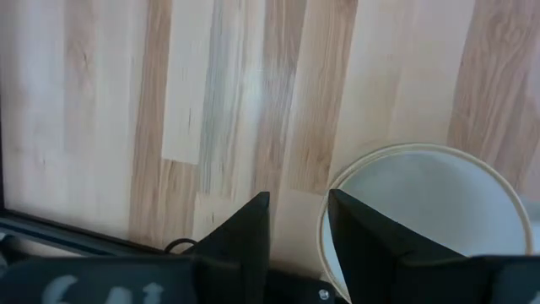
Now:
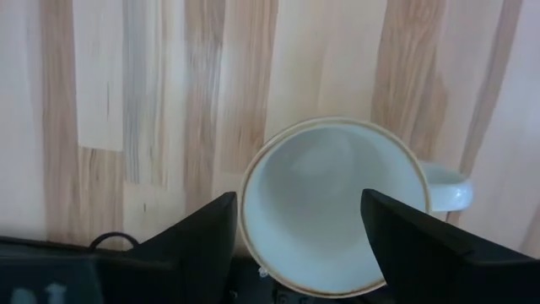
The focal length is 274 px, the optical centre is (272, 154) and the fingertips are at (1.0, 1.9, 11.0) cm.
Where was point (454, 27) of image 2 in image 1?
out of view
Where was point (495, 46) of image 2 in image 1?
out of view
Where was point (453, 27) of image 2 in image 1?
out of view
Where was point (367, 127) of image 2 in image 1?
[458, 157]
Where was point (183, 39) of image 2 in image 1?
[260, 65]
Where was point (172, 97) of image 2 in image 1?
[246, 118]
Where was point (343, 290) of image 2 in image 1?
out of view
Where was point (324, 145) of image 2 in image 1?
[406, 173]
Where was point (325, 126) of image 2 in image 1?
[411, 152]
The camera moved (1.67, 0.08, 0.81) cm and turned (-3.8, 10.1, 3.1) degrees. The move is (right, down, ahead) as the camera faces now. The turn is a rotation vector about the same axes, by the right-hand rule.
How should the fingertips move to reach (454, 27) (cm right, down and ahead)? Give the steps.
Same point in image 1: out of view, so can't triangulate
Depth by eye ≈ 22.5 cm
Right of the camera ≈ 15.1 cm
Down from the camera ≈ -10.6 cm
From the fingertips = (right, down, depth) - fingertips = (15.1, -10.6, 22.5) - (1.0, 1.9, 11.0) = (14.1, -12.5, 11.5) cm
If I closed now, would that point be between the fingertips? no
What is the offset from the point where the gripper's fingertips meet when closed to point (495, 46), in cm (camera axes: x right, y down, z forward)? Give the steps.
Same point in image 1: out of view, so can't triangulate
Depth by eye ≈ 22.6 cm
Right of the camera ≈ 18.6 cm
Down from the camera ≈ -9.0 cm
From the fingertips = (right, down, depth) - fingertips = (18.6, -9.0, 22.6) - (1.0, 1.9, 11.0) = (17.6, -10.9, 11.6) cm
If I closed now, would that point be between the fingertips? no
